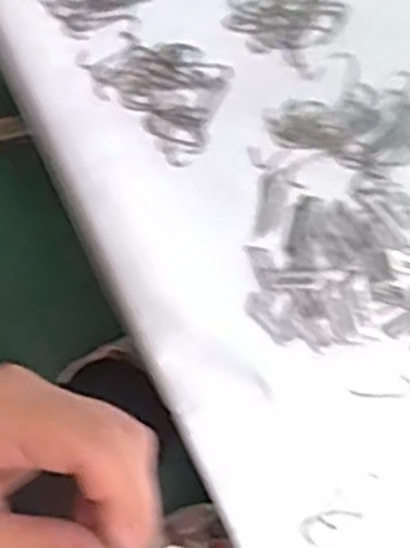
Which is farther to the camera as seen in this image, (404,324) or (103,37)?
(103,37)

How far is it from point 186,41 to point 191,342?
173 millimetres

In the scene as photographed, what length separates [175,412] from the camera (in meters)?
0.424

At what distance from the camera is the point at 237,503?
411mm

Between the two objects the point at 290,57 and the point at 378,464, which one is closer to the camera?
the point at 378,464

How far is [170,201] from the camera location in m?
0.447

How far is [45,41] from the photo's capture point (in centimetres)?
46.7

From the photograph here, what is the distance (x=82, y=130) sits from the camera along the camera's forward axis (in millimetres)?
457

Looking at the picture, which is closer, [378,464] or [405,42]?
[378,464]

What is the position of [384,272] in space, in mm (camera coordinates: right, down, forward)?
(97, -1, 427)

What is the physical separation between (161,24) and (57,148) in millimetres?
94

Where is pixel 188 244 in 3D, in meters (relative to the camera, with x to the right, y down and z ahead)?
(-0.009, -0.016, 0.441)

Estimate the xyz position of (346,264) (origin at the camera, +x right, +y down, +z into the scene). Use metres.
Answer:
(0.076, -0.005, 0.429)

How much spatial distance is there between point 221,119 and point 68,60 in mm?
95

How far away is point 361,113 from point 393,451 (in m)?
0.187

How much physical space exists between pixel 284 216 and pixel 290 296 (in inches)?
1.76

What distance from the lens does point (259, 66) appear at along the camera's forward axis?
45.9cm

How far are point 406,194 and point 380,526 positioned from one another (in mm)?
176

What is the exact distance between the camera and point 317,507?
0.404 meters

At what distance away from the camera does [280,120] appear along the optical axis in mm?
450

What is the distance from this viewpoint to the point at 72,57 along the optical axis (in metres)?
0.466
